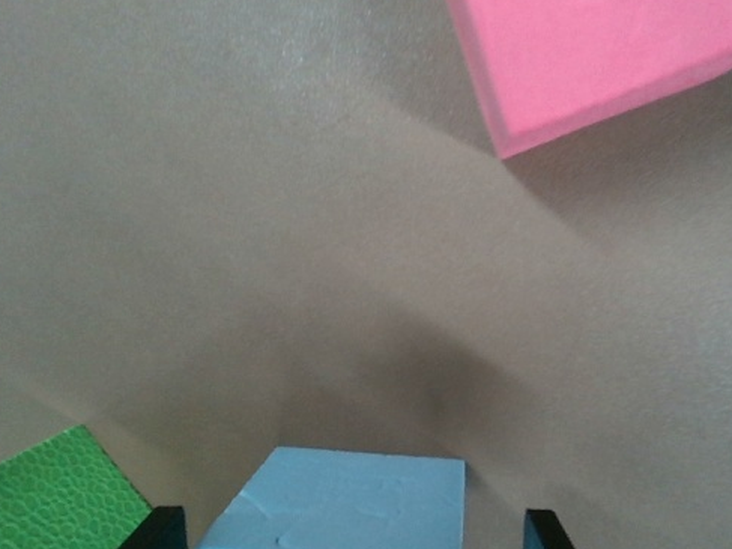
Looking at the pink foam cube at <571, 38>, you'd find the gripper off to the left in this shot.
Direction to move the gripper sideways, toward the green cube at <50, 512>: left.
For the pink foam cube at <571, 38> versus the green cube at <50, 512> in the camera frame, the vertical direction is up.
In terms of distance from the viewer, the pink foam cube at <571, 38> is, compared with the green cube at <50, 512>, closer.
